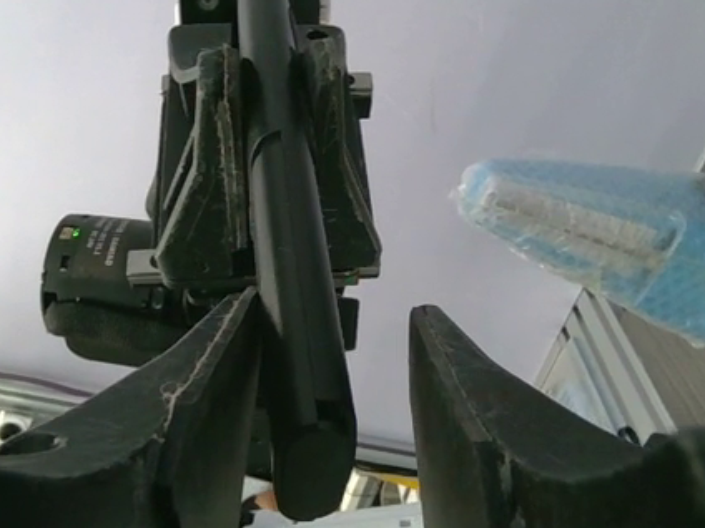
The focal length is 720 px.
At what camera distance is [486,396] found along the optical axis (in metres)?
0.09

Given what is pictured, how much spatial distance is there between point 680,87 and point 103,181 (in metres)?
0.55

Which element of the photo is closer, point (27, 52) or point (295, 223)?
point (295, 223)

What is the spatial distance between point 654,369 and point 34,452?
62.2 cm

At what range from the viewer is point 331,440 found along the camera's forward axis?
11.4cm

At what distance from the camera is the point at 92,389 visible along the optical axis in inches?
33.00

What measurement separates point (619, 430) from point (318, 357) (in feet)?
1.93

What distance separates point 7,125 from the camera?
0.66 meters

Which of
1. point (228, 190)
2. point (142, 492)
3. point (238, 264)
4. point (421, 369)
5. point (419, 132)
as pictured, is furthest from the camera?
point (419, 132)

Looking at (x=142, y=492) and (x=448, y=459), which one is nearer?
(x=142, y=492)

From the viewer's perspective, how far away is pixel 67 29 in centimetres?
61.1

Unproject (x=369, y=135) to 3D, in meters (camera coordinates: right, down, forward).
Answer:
(0.016, -0.122, 0.672)

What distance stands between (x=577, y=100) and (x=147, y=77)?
39.2 cm

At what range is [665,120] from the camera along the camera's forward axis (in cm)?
66.6

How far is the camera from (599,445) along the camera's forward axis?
7.5 centimetres

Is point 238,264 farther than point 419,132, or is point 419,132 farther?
point 419,132

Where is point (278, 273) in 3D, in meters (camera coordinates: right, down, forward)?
(-0.013, 0.001, 0.128)

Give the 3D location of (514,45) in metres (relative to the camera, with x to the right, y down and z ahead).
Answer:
(0.143, -0.193, 0.627)

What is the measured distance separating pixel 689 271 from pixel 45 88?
1.823 feet

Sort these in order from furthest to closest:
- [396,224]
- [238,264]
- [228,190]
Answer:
[396,224] > [238,264] > [228,190]

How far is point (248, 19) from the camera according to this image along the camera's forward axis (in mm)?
177

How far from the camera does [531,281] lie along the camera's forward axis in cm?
76.6

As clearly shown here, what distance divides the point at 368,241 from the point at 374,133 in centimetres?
47.4
